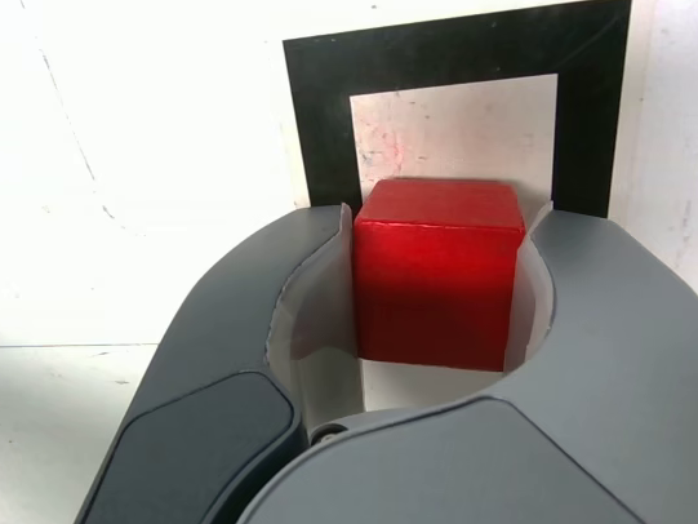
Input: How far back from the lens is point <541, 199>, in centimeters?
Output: 16.3 cm
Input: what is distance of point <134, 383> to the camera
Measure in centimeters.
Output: 22.6 cm
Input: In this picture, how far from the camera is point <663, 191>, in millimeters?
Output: 157 mm
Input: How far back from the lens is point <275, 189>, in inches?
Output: 6.8 in
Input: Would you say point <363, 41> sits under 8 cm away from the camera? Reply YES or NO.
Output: NO
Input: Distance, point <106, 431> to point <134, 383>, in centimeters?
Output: 4.0 cm
